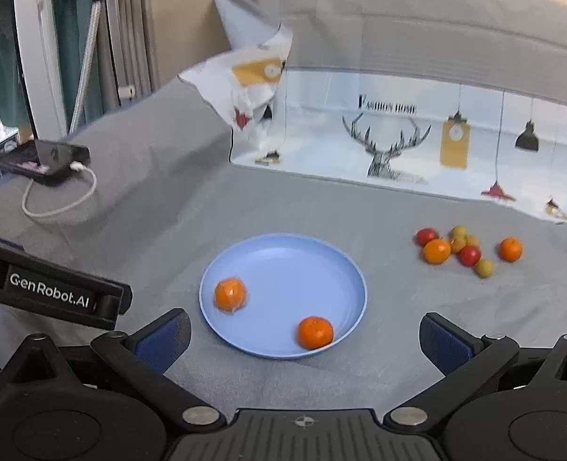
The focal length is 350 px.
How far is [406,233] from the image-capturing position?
0.51 metres

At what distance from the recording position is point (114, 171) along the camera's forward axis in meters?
0.42

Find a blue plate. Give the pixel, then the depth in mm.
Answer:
(290, 260), 459 mm

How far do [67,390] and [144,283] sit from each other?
1.307 ft

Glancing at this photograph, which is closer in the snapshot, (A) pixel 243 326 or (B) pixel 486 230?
(A) pixel 243 326

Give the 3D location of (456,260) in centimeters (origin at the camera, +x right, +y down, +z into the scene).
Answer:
(24.6, 4.3, 46.0)

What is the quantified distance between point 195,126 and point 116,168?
7.29 inches

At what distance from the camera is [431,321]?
0.12 meters

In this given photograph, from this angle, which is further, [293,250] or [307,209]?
[307,209]

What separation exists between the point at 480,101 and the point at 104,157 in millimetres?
676

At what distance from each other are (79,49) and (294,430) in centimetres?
105.7

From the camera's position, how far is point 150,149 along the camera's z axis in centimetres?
47.3

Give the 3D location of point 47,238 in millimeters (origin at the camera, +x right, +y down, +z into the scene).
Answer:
(-257, 9, 322)

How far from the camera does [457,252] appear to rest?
466 millimetres

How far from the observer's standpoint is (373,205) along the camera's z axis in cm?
57.5

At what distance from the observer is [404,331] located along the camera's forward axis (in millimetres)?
367

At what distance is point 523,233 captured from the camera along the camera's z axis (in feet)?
1.62

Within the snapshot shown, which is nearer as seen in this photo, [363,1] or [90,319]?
[90,319]
